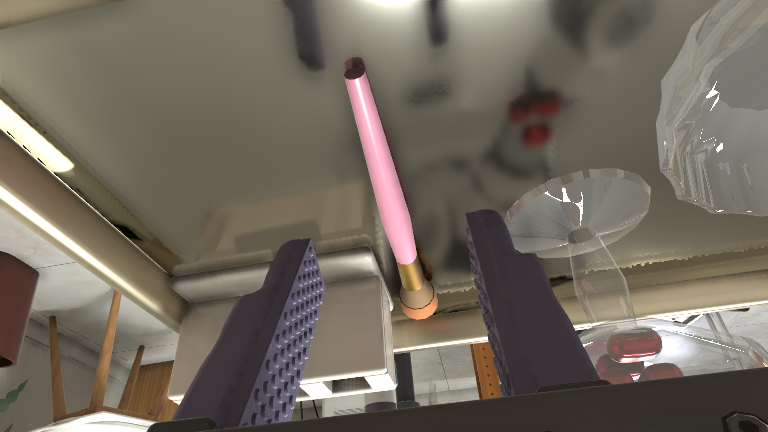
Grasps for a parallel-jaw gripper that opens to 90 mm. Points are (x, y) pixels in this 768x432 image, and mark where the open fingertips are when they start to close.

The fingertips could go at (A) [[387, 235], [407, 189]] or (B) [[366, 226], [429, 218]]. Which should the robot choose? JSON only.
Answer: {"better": "B", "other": "too_narrow"}

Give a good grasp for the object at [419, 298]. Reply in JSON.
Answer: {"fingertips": [[359, 220], [434, 206]]}

